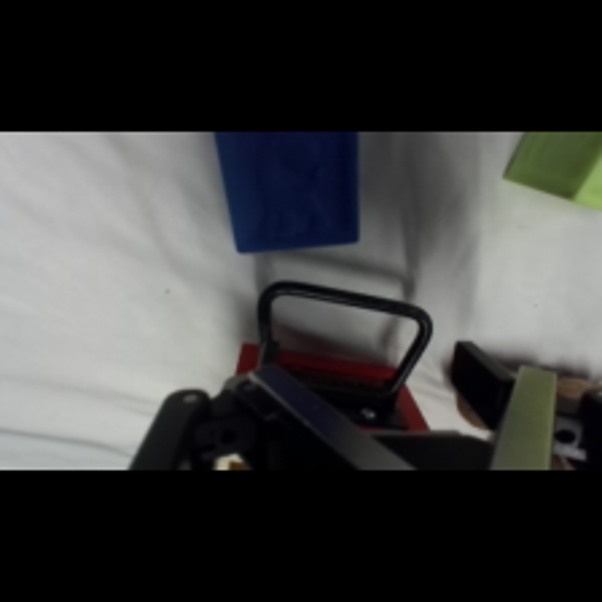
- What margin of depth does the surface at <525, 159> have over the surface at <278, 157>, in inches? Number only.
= 1.9
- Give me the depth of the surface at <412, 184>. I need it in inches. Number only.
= 7.2
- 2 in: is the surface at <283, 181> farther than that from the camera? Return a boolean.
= true
